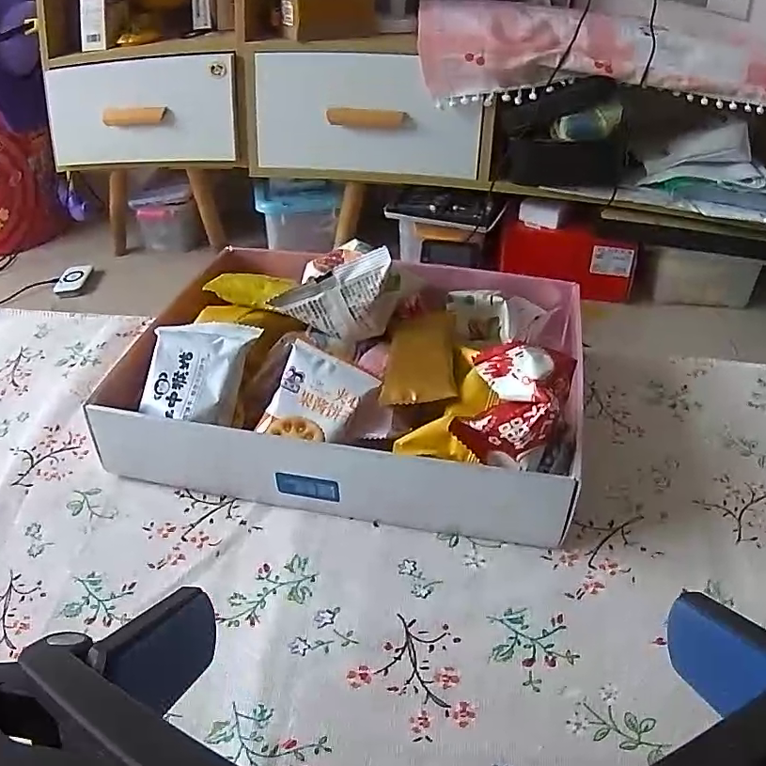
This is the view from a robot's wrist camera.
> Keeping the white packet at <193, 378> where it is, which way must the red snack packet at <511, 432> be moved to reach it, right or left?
left
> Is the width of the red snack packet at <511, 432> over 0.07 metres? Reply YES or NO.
NO.
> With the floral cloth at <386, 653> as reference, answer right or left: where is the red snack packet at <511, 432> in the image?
right
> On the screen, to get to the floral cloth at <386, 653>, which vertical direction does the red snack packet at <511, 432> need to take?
down
